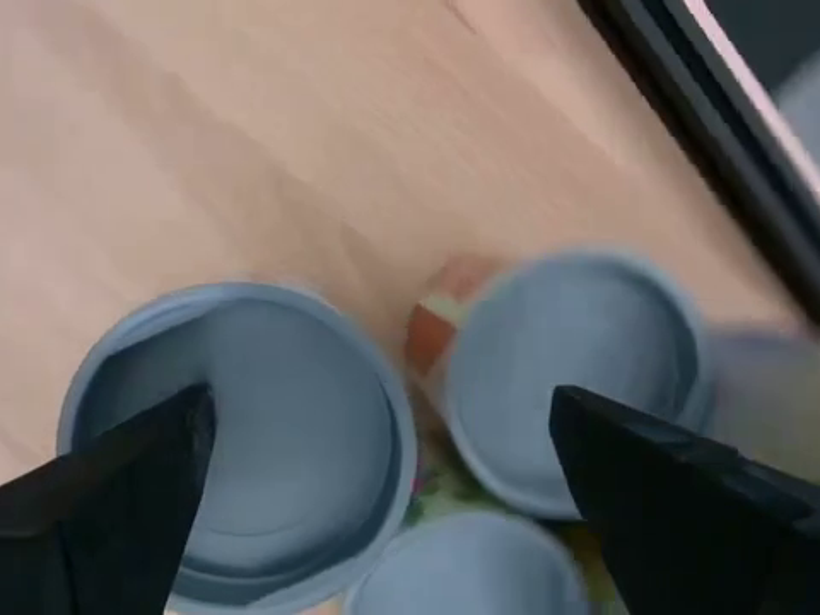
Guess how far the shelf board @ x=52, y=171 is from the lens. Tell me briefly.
Around 0.174 meters.

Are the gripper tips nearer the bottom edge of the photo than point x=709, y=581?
No.

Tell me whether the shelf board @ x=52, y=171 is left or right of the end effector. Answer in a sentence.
Pretty sure it's left.

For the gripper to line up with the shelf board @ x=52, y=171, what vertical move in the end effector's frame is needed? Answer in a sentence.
Offset is 0.036 meters up.

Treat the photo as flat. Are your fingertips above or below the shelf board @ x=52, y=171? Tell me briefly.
In the photo, the fingertips are below the shelf board @ x=52, y=171.

